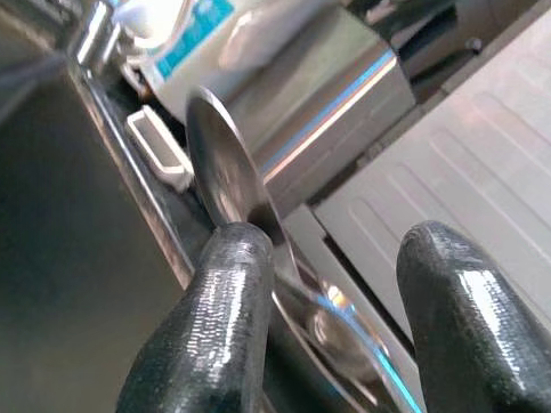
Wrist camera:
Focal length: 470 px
1. Let me know the depth of the surface at x=218, y=165. In m, please. Roughly is fine. Format: JSON
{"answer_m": 0.32}
2. Which is the more distant of the surface at x=183, y=7 and the surface at x=402, y=196? Format: JSON
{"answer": "surface at x=402, y=196"}
3. How far are the surface at x=152, y=165 and the surface at x=446, y=203 from each other in m? Roughly is fine. Format: JSON
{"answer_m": 0.42}
4. From the camera, how far is the surface at x=473, y=80 in m? Roughly is fine. Format: JSON
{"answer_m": 0.66}
5. which one is more distant the surface at x=469, y=280 or the surface at x=152, y=165
Format: JSON
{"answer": "surface at x=152, y=165"}
6. How far is the surface at x=473, y=80 to the surface at x=218, y=165 in m? Roughly is fine. Format: JSON
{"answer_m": 0.50}
7. Would you say the surface at x=446, y=203 sits under 0.3 m away from the camera? Format: JSON
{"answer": false}
